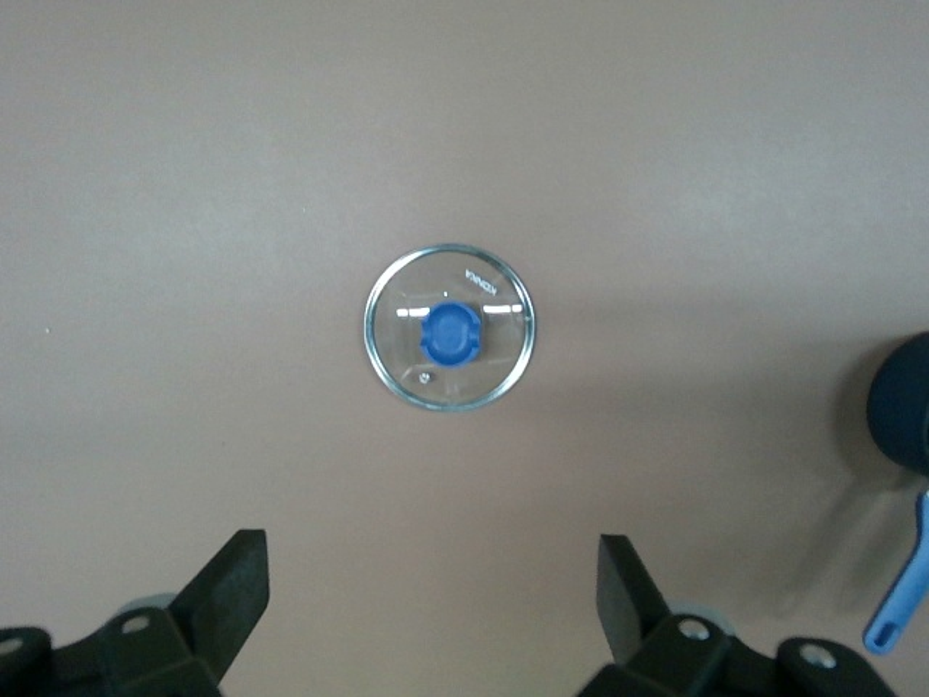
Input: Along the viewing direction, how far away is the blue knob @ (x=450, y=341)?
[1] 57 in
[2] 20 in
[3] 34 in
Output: [2]
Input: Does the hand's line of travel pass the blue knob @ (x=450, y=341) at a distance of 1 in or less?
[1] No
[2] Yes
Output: [1]
